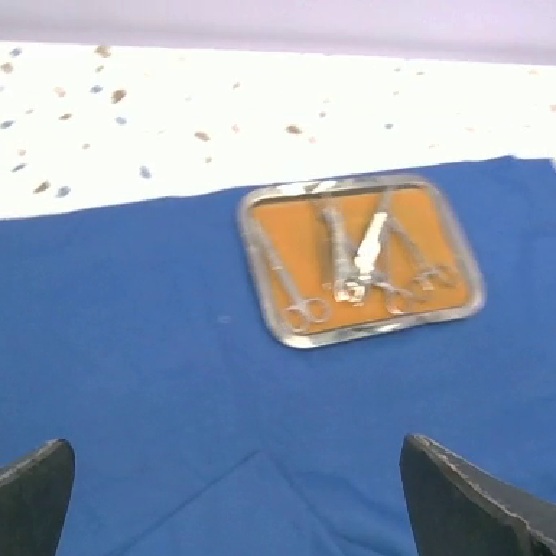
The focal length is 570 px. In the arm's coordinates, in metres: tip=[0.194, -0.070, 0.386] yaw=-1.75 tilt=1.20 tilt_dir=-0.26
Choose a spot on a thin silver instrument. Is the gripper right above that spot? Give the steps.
Thin silver instrument: at (303, 311)
Going straight down, the gripper lands at: (171, 525)
Offset right in the picture ≈ 0.125 m
Offset up in the picture ≈ 0.214 m
Picture right, in the arm's axes = (cos(yaw), sin(yaw)) = (cos(-1.75), sin(-1.75)) = (-0.178, -0.984)
Picture up, in the arm's axes = (-sin(yaw), cos(yaw)) = (0.984, -0.178)
Move = offset right × picture right + offset up × picture up = 0.125 × (-0.178, -0.984) + 0.214 × (0.984, -0.178) = (0.188, -0.161) m
New position = tip + move = (0.194, -0.070) + (0.188, -0.161) = (0.382, -0.231) m
Length of the move = √(0.188² + (-0.161)²) = 0.248 m
Lined up (within 0.02 m)? 0.248 ≥ 0.02, so no
